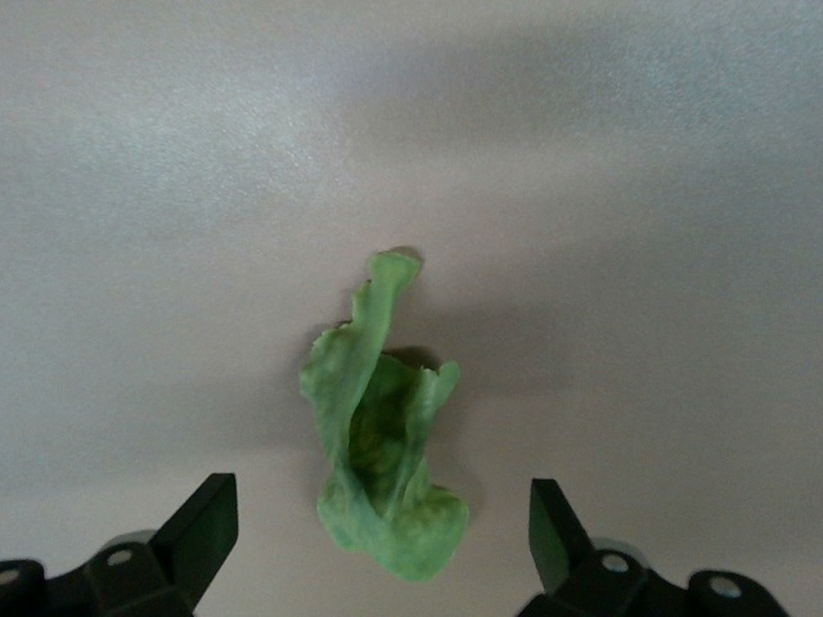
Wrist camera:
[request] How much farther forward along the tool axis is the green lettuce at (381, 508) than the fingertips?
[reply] 1.0 cm
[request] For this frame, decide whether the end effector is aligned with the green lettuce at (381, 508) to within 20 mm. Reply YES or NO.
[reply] YES
